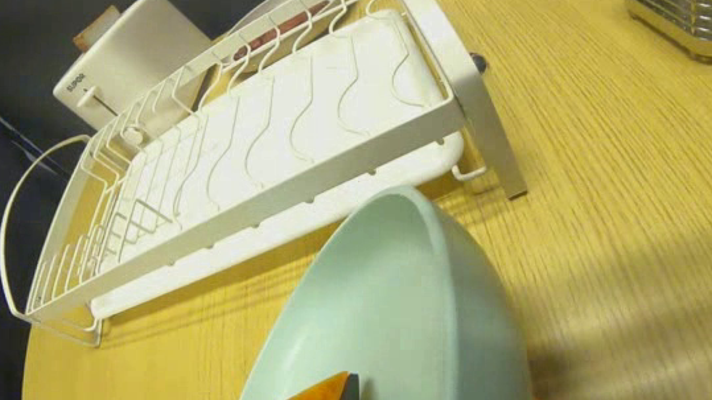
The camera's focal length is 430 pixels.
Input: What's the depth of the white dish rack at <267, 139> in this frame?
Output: Roughly 353 mm from the viewpoint.
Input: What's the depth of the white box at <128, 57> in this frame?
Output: Roughly 397 mm from the viewpoint.
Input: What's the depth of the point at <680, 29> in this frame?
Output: Roughly 184 mm from the viewpoint.
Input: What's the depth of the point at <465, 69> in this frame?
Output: Roughly 142 mm from the viewpoint.
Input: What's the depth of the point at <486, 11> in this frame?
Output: Roughly 333 mm from the viewpoint.
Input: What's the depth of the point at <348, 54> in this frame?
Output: Roughly 372 mm from the viewpoint.
